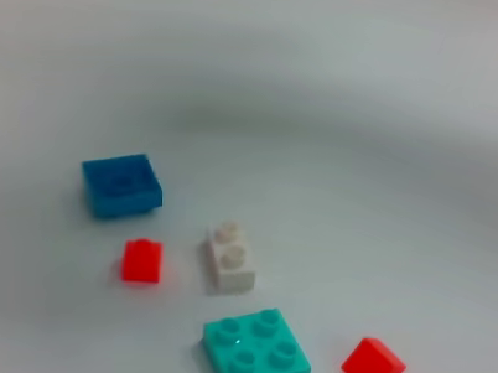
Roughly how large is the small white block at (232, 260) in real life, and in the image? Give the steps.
True size: about 3.1 cm
Edges: (225, 224), (238, 292)
Size in pixels = sqrt((238 - 225)^2 + (292 - 224)^2) = 69 px
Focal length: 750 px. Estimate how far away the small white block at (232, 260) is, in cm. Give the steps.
Distance = focal length * true size / size in pixels = 750 * 3.1 / 69 = 33.7 cm
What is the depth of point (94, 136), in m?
0.398
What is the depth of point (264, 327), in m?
0.282
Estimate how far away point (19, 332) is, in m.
0.294
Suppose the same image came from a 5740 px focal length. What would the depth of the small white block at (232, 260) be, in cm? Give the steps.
Distance = focal length * true size / size in pixels = 5740 * 3.1 / 69 = 257.9 cm
